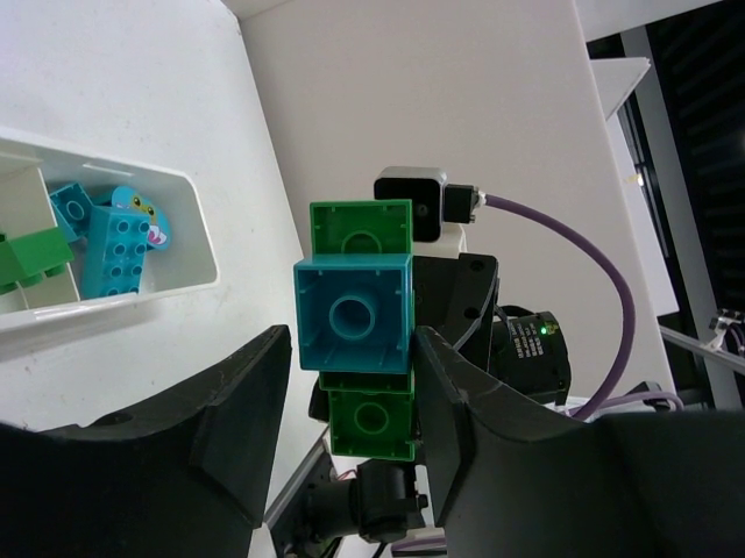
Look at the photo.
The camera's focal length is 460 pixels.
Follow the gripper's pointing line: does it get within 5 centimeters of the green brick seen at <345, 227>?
yes
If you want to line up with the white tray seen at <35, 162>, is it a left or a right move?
It's left for the white tray.
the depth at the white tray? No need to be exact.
Around 25 centimeters.
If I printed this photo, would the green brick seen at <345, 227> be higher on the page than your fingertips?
Yes.
